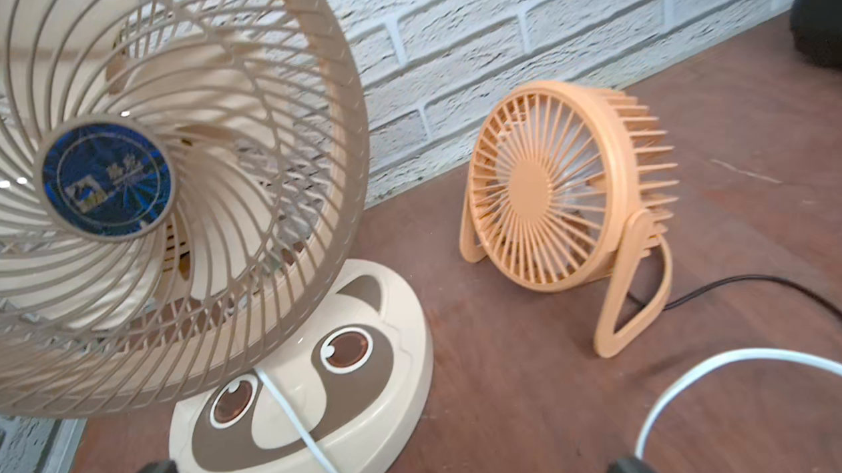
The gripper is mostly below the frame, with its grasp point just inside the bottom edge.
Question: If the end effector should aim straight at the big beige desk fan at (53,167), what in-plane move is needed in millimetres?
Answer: left: 136, up: 24

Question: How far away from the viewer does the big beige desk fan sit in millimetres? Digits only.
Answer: 178

